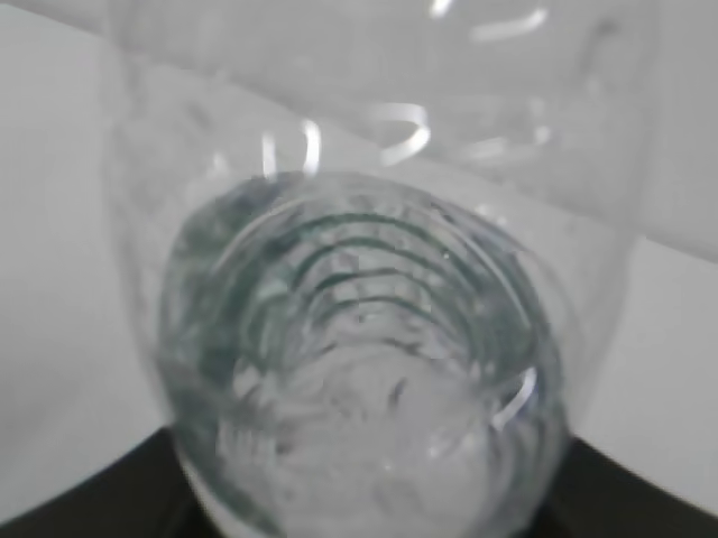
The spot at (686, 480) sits 27 centimeters from the camera.
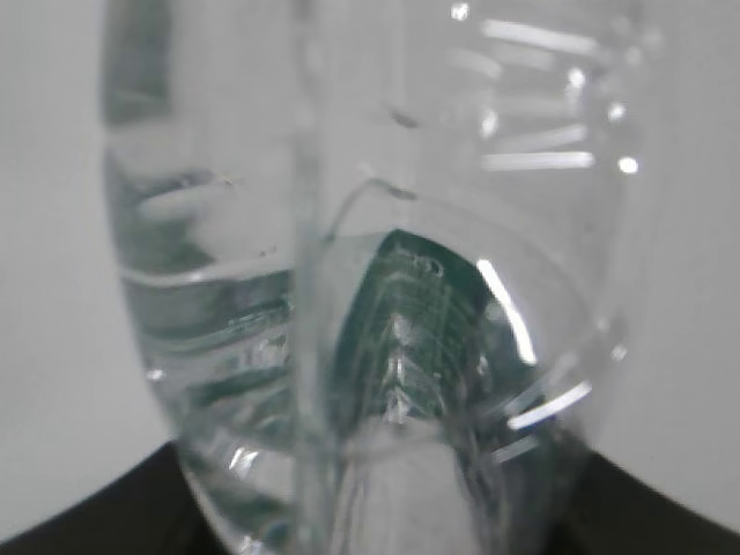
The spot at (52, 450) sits 30 centimeters from the camera.
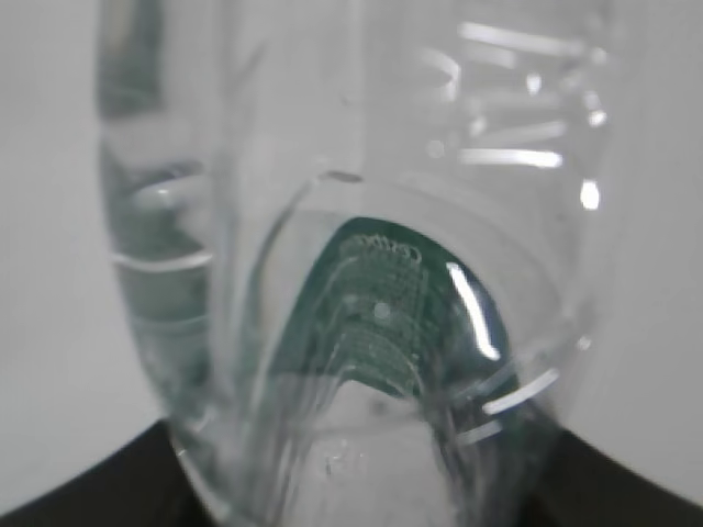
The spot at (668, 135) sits 31 centimeters from the camera.
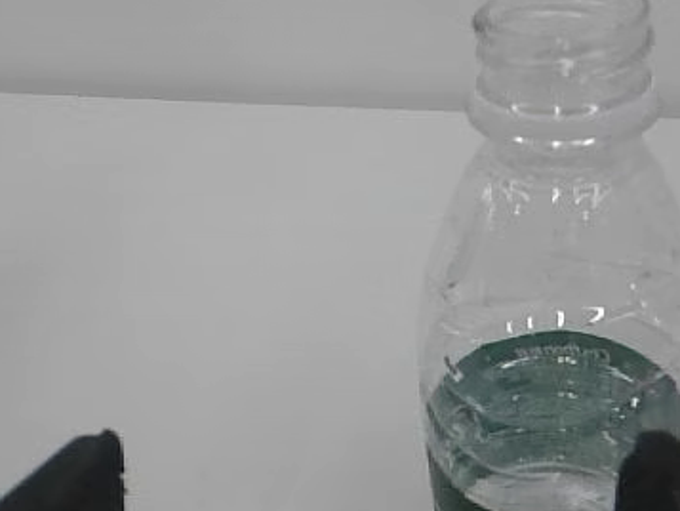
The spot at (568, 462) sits 18 centimeters from the camera.
